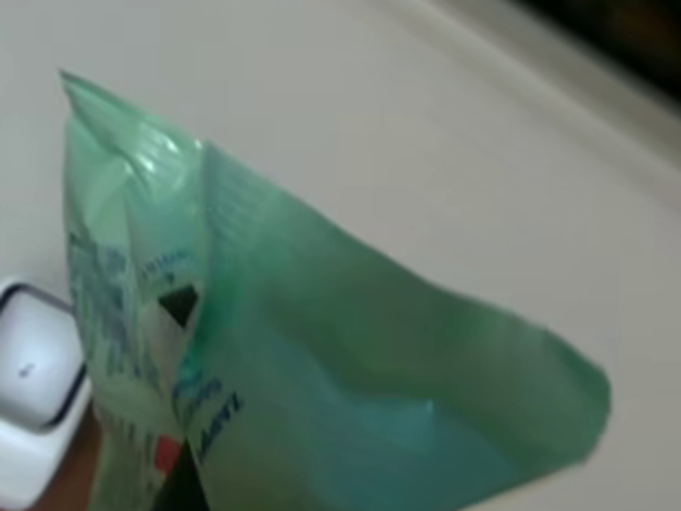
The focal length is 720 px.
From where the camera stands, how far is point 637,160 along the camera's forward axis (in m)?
0.395

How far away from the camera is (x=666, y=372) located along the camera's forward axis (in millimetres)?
480

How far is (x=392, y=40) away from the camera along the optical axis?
1.223 feet

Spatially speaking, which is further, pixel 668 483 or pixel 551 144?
pixel 668 483

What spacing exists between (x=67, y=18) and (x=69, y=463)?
0.989 ft

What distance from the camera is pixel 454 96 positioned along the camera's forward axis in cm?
38.6

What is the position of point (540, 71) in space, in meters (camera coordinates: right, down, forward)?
(0.100, -0.093, 0.374)

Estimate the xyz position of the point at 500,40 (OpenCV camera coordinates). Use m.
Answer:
(0.080, -0.108, 0.368)

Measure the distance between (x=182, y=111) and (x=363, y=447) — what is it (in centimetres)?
37.2

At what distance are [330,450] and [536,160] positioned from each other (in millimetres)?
353

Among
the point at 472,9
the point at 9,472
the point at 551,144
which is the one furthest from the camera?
the point at 9,472

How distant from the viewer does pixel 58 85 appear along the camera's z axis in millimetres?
419

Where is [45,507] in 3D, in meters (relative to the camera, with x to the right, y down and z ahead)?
(-0.197, 0.168, 0.464)

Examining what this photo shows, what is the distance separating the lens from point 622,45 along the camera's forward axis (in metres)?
0.513

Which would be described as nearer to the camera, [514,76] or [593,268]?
[514,76]

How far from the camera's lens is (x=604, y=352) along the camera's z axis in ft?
1.565

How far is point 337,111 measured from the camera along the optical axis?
40.3 centimetres

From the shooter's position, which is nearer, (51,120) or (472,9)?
(472,9)

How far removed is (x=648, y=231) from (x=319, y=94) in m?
0.198

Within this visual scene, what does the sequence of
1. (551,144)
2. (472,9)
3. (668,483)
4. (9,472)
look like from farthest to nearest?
(668,483) > (9,472) > (551,144) > (472,9)

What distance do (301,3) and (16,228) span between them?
273mm

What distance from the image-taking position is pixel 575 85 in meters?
0.379

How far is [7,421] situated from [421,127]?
11.87 inches
